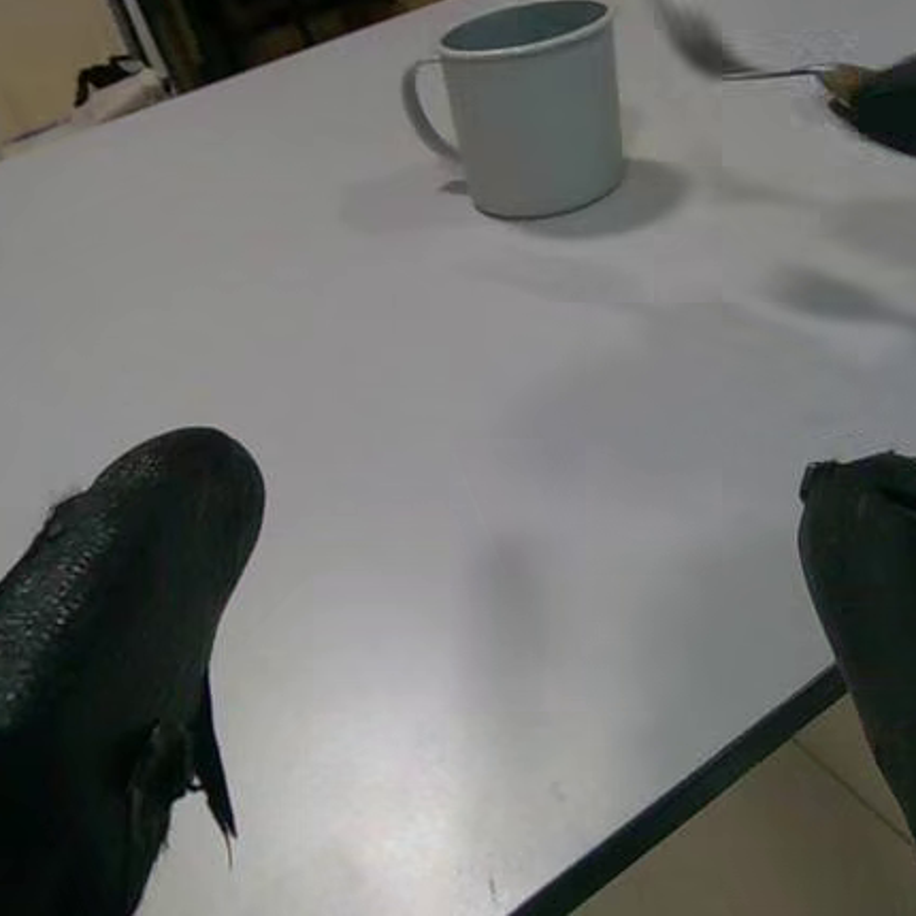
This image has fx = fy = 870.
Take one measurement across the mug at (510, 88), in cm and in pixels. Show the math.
Actual size ≈ 9.8 cm
Endpoints: (504, 9), (520, 217)
Size in the image = sqrt((520 - 504)^2 + (217 - 9)^2) = 209 px
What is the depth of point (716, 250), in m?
0.361
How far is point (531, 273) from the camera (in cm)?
37.3
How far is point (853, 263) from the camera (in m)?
0.335
